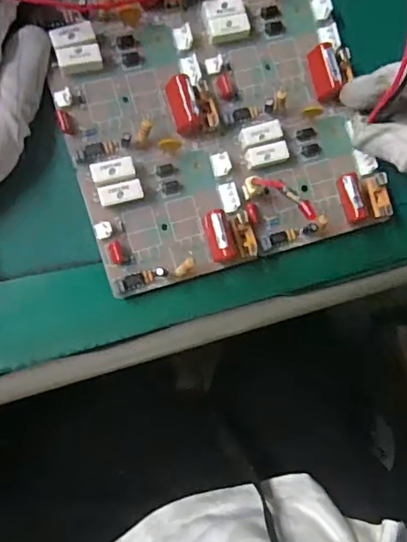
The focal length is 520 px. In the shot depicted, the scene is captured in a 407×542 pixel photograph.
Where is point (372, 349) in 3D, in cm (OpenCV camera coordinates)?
(33.4, 15.6, 99.2)

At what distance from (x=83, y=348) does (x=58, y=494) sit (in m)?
0.565

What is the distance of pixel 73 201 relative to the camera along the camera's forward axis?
0.945 feet

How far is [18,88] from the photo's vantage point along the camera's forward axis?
270 millimetres

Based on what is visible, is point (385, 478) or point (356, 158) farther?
point (385, 478)

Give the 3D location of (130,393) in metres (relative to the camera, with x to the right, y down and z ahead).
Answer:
(-0.116, 0.197, 0.831)

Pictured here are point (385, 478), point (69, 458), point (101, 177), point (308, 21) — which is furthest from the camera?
point (385, 478)

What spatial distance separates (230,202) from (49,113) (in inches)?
4.18

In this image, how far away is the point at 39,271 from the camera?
28.6 cm

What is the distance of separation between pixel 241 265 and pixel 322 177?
0.231 ft

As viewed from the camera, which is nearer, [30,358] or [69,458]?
[30,358]

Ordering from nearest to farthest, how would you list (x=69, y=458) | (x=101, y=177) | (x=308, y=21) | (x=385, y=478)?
(x=101, y=177), (x=308, y=21), (x=69, y=458), (x=385, y=478)

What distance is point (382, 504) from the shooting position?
3.153 feet

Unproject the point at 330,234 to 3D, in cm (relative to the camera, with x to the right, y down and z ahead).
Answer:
(7.4, -2.1, 29.6)

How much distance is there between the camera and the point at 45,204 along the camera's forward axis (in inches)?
11.34

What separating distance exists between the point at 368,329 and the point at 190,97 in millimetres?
812

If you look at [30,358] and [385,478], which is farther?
[385,478]

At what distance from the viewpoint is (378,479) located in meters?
0.975

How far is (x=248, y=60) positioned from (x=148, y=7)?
6.1cm

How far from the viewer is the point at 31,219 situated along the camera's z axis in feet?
0.944

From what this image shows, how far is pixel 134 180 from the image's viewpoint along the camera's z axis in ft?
0.910

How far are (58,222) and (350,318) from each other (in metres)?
0.822

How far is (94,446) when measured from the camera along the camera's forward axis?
2.593 feet
